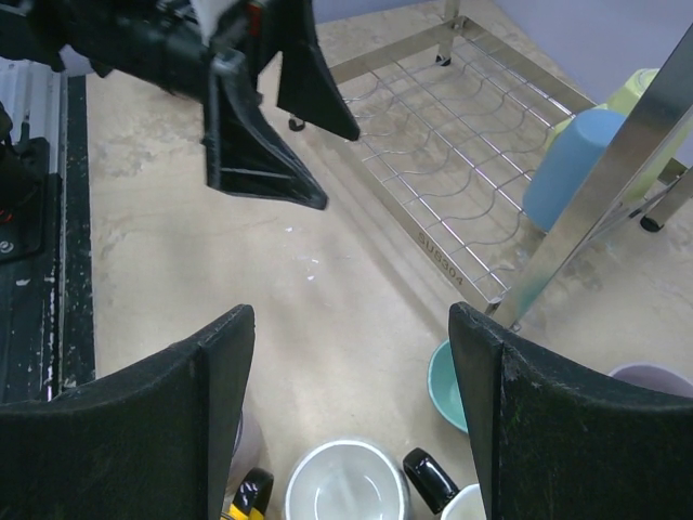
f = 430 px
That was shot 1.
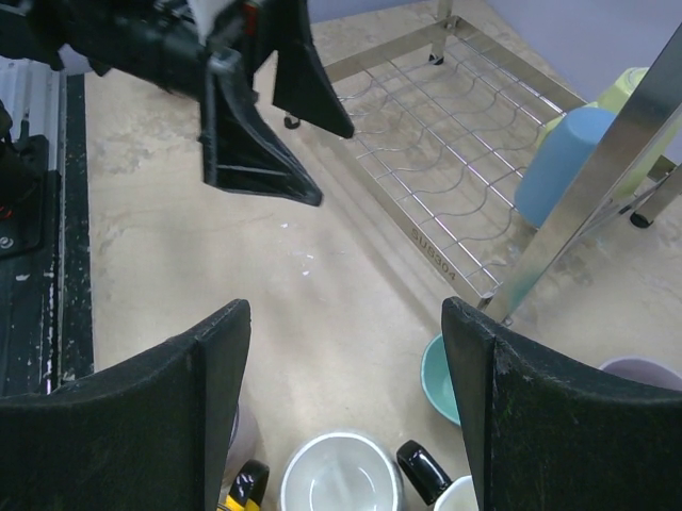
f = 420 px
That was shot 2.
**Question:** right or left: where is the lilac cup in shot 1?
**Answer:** right

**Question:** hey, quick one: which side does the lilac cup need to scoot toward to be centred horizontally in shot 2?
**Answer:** left

